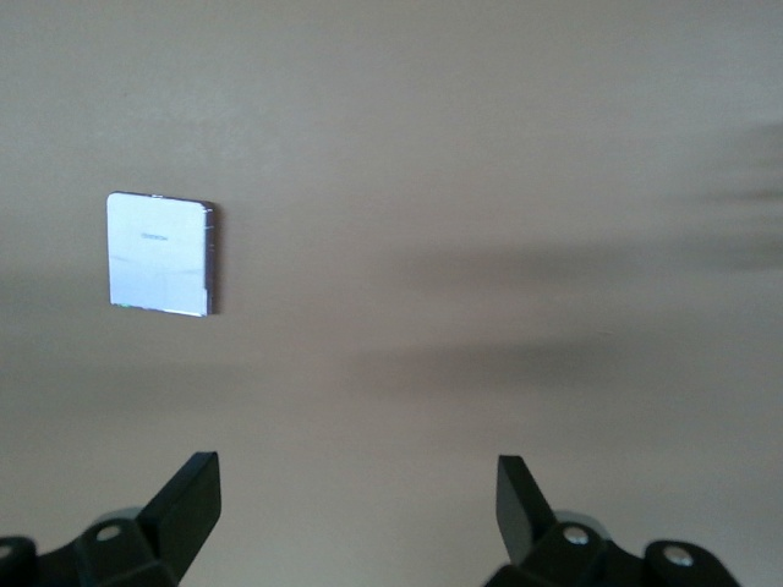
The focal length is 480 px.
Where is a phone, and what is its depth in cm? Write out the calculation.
Pixel: (162, 237)
Edges: (158, 310), (161, 196)
Apparent size = √((161 − 158)² + (310 − 196)²) = 114 px
Actual size ≈ 8.4 cm
Depth = focal length × actual size / apparent size = 480 × 8.4 / 114 = 35.4 cm
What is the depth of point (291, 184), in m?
0.346
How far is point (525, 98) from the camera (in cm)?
32.7
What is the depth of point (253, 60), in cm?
32.7
